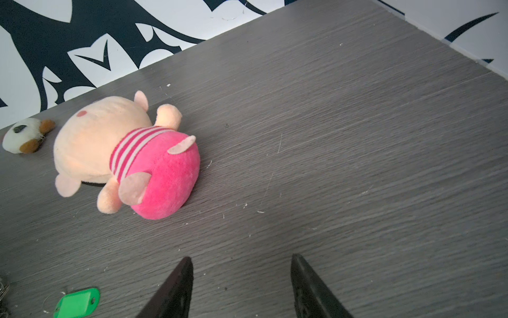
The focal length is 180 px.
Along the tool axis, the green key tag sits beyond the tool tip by 43 mm.
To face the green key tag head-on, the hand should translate 171 mm to the left and 121 mm down.
